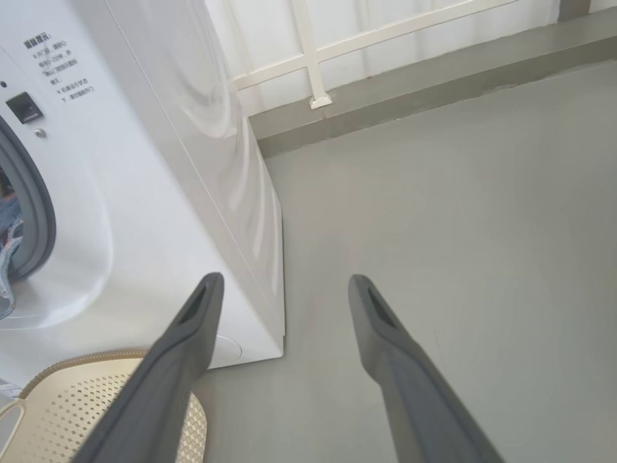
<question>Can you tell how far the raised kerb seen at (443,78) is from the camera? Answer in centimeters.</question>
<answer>94.9 cm</answer>
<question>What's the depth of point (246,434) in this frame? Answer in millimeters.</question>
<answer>425 mm</answer>
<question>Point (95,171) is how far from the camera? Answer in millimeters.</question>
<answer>261 mm</answer>
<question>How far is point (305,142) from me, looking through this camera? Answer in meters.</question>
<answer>1.006 m</answer>
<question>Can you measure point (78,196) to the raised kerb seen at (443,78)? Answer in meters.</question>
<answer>0.997 m</answer>
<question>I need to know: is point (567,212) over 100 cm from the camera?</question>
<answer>No</answer>
